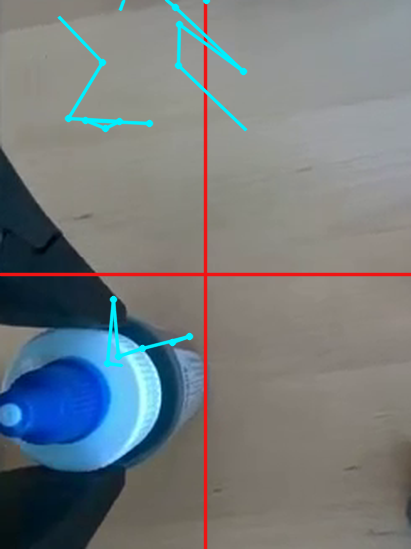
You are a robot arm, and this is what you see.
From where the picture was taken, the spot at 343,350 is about 0.190 m away.
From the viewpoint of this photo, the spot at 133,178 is 0.204 m away.
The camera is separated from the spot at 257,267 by 0.197 m.
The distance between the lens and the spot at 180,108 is 0.207 m.
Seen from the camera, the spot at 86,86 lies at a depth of 0.210 m.
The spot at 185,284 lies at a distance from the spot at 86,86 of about 0.083 m.
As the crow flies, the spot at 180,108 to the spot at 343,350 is 0.105 m.
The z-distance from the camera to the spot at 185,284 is 0.198 m.
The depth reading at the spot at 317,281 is 0.194 m.
